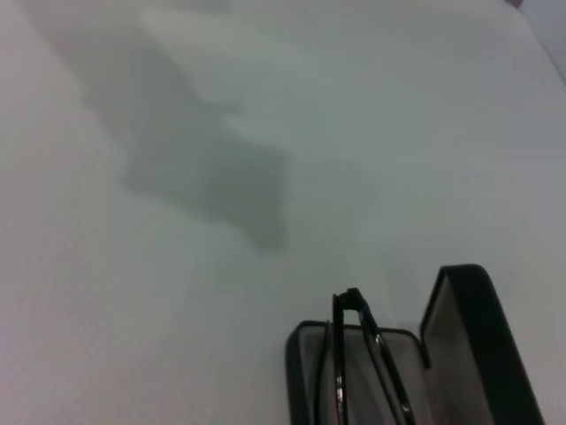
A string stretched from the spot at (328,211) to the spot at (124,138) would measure 10.8 centimetres.
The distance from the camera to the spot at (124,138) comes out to 26.0 centimetres.
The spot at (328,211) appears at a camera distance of 28.1 centimetres.
